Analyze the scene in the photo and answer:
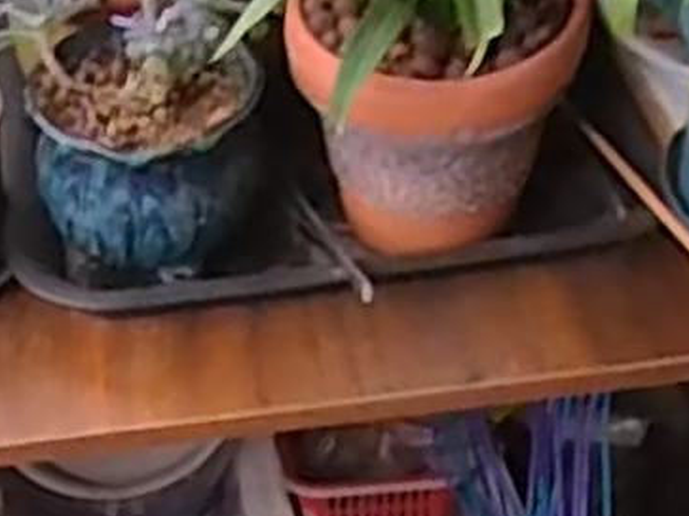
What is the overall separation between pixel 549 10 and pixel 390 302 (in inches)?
7.43

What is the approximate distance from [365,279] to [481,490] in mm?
690

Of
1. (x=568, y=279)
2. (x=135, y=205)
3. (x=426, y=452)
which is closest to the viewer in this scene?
(x=135, y=205)

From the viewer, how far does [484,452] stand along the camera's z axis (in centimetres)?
136.1

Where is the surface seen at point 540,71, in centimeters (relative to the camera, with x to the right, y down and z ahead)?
(9.2, -8.9, 66.4)

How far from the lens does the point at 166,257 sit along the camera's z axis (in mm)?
716

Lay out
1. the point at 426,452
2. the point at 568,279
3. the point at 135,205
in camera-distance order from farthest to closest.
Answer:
the point at 426,452
the point at 568,279
the point at 135,205

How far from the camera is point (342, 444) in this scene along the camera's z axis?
4.576 ft

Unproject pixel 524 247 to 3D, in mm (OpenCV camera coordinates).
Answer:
(98, -6, 768)

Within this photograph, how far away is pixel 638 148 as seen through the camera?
823mm

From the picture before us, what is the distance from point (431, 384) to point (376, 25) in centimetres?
20.4

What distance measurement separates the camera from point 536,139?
28.83 inches

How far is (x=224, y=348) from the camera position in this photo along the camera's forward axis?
748 millimetres

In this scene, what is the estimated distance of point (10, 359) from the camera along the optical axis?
737 millimetres

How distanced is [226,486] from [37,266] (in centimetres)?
70.0

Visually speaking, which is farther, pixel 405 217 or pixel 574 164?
pixel 574 164

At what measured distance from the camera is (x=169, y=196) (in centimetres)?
70.3

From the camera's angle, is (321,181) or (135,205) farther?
(321,181)

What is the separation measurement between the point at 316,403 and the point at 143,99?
0.605ft

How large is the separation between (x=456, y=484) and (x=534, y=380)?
25.22 inches

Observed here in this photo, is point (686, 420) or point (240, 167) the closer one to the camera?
point (240, 167)

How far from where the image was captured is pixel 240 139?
71.8 centimetres

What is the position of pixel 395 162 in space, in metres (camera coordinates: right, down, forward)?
(0.026, -0.049, 0.712)
